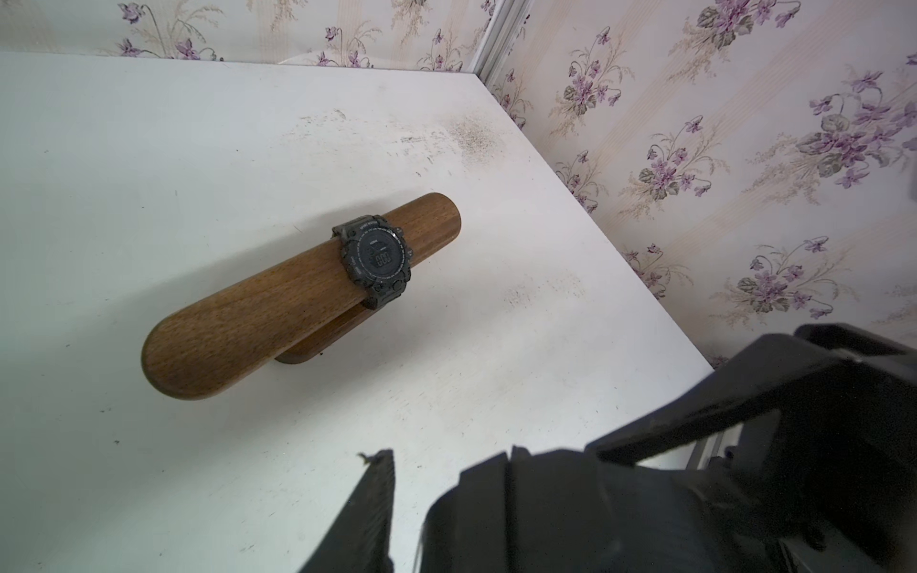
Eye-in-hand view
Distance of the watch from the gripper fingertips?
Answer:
Approximately 0.171 metres.
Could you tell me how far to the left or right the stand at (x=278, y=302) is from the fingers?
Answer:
Should be 0.113 metres to the left.
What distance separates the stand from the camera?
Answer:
Looks like 0.209 metres.
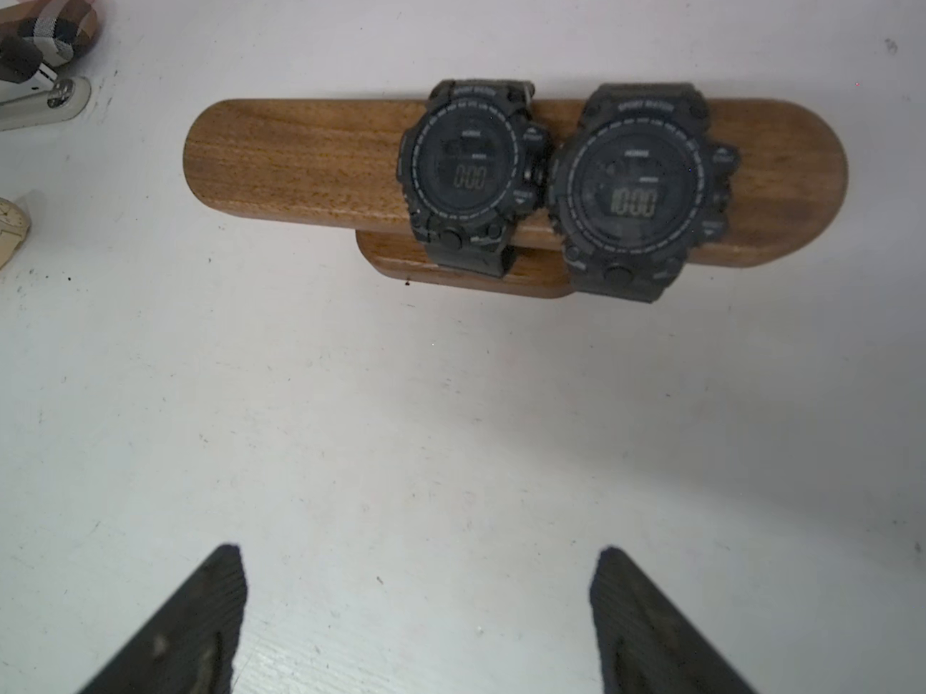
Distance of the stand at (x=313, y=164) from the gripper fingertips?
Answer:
Approximately 0.155 metres.
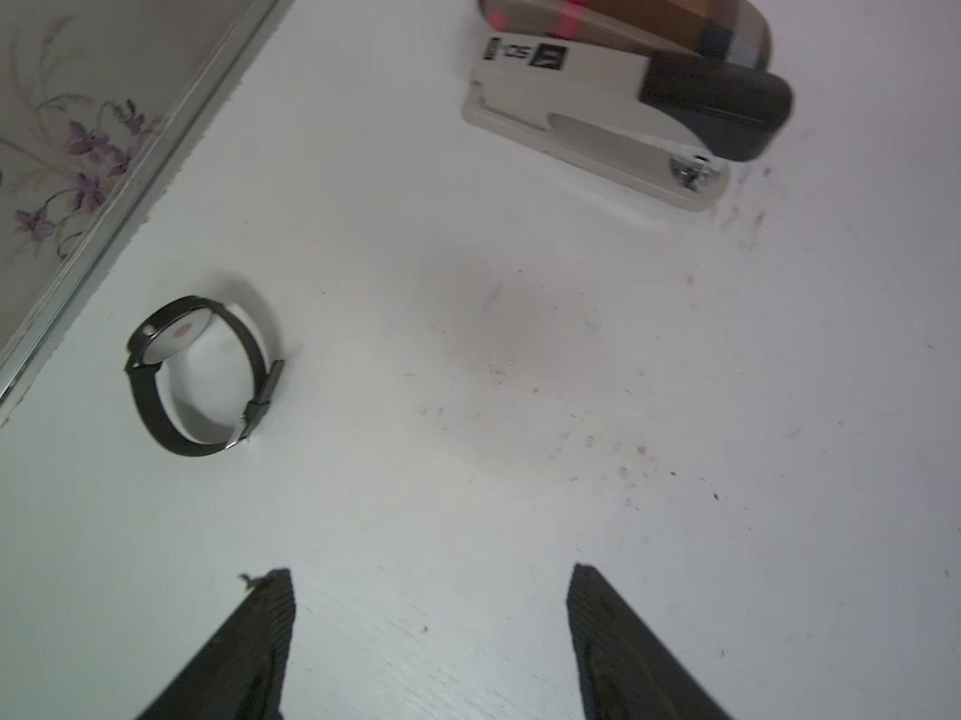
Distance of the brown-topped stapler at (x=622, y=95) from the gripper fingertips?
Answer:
Approximately 0.211 metres.
